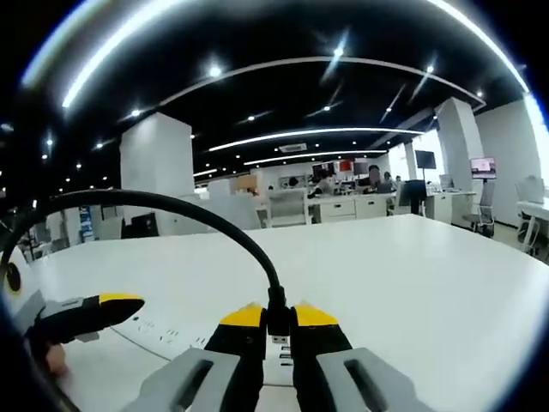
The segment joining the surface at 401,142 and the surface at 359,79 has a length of 349cm.
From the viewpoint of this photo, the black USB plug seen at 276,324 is 9cm away.
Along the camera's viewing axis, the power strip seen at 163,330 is 15cm out.
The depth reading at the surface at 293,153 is 500cm.
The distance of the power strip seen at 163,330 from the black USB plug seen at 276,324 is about 16cm.
